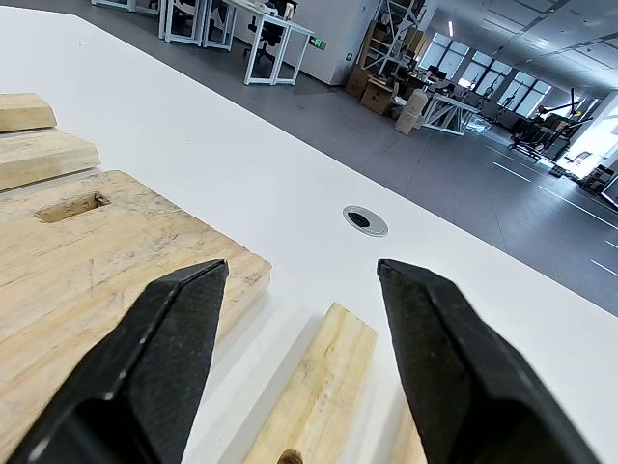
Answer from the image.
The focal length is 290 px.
| viewer distance to pixel (253, 303) (millimeters) | 196 |
| pixel (49, 101) observed depth (millimeters) | 301 |
| pixel (253, 303) ↔ pixel (49, 101) distance (millimeters) | 316 |
| pixel (245, 442) camera distance (millimeters) | 138 |
| depth to pixel (391, 252) (millimeters) | 317 |
| pixel (393, 276)/pixel (122, 277) closer to camera | pixel (393, 276) |
